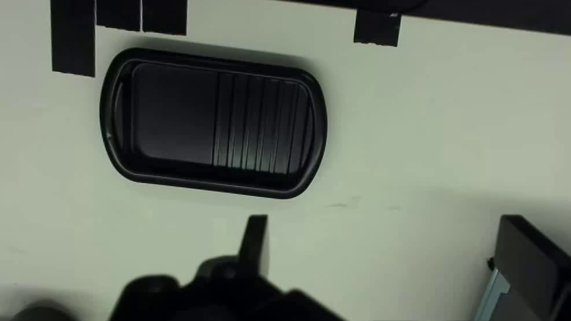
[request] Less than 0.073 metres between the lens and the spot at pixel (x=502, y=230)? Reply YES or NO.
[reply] NO
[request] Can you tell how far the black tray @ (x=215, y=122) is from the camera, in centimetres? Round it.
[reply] approx. 51 centimetres
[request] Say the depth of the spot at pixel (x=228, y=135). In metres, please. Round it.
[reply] approx. 0.51 metres
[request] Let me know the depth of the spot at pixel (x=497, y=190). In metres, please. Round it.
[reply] approx. 0.52 metres
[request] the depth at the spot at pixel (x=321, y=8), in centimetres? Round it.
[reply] approx. 47 centimetres
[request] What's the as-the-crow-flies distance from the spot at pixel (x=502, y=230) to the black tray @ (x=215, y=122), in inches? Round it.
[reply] approx. 16 inches
